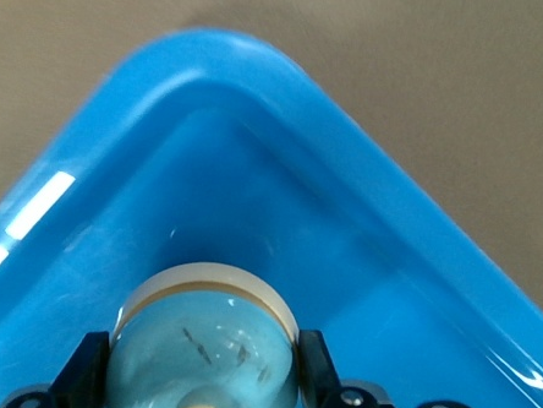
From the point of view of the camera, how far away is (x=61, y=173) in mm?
128

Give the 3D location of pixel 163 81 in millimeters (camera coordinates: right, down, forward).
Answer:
(-29, -33, 124)

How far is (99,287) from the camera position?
0.578 ft

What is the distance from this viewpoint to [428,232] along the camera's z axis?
145mm

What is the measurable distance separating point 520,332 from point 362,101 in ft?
0.293

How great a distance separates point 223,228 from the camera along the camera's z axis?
0.564 ft

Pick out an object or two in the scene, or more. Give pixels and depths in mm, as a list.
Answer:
- tray (208,66): 125 mm

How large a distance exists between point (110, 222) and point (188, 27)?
74 mm

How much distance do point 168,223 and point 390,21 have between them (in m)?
0.103

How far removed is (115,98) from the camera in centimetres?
12.3

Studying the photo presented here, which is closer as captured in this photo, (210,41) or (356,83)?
(210,41)

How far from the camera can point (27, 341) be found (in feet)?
0.594

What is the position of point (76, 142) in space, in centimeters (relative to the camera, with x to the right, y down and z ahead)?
(-5.4, -1.7, 12.6)

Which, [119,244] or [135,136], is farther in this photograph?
[119,244]

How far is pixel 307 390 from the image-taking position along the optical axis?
13.5 centimetres

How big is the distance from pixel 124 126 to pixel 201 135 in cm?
3.8

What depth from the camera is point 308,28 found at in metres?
0.155

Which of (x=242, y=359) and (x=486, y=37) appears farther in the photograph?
(x=486, y=37)
